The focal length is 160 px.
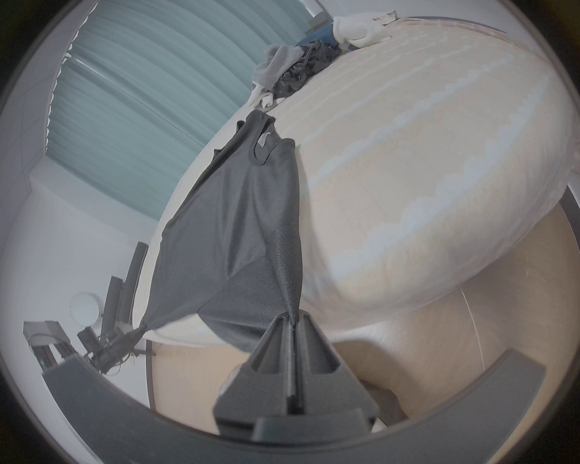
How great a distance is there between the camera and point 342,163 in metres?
0.125

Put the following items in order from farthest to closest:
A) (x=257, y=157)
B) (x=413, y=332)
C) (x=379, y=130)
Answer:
(x=413, y=332), (x=257, y=157), (x=379, y=130)

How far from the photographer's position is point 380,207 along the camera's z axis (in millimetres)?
93

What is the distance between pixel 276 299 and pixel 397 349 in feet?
1.477

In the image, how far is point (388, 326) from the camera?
13.97 inches

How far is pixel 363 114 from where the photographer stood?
135 millimetres

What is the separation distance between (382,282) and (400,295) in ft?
0.086

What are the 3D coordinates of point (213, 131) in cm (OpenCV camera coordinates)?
(-80.0, -105.1, 136.6)

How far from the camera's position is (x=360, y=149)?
12.0cm

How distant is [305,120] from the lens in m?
0.208

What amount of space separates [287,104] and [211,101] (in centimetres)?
146.6

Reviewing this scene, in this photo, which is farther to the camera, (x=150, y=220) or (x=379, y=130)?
(x=150, y=220)

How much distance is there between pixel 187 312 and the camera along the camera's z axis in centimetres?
19.6

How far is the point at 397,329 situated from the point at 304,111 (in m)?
0.557

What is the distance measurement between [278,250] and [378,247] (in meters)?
0.067

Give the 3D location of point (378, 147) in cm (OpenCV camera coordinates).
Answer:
(7.2, -6.9, 10.8)

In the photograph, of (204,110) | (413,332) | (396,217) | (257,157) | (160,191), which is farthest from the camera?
(160,191)

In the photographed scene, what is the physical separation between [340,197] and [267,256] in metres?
0.075

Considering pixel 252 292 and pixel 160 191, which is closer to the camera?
pixel 252 292

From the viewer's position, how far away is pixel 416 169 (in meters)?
0.084

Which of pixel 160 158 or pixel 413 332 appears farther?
pixel 160 158

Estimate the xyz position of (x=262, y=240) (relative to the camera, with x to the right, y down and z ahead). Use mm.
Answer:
(-25, 7, 143)

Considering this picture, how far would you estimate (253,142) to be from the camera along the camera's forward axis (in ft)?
0.877
